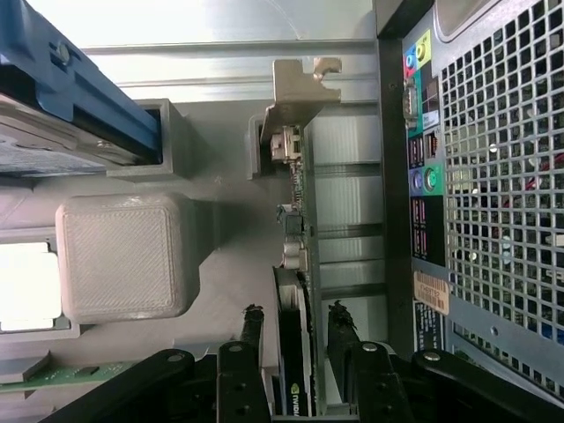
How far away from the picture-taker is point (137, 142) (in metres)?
0.148

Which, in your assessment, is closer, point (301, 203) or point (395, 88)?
point (301, 203)

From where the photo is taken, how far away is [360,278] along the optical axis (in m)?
0.228

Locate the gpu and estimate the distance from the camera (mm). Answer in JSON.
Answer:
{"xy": [298, 239], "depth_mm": 145}

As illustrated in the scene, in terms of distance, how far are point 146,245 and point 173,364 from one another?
0.130ft

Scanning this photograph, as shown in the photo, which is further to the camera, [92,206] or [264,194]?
[264,194]

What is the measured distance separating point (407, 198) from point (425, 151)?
0.032 metres

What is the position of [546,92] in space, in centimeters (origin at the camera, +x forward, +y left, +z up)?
(10.9, -8.4, 3.9)

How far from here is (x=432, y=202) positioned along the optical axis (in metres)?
0.184

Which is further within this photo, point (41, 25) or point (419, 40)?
point (419, 40)

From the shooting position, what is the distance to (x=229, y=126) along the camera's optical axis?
0.215m

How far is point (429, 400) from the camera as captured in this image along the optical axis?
0.093m

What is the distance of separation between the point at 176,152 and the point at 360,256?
0.428 feet

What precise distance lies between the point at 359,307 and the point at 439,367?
0.445 feet

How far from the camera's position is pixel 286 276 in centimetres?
15.0

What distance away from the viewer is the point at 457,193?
0.530 feet

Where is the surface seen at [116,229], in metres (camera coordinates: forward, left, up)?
(0.074, 0.035, -0.003)

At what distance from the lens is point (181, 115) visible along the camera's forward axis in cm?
19.5
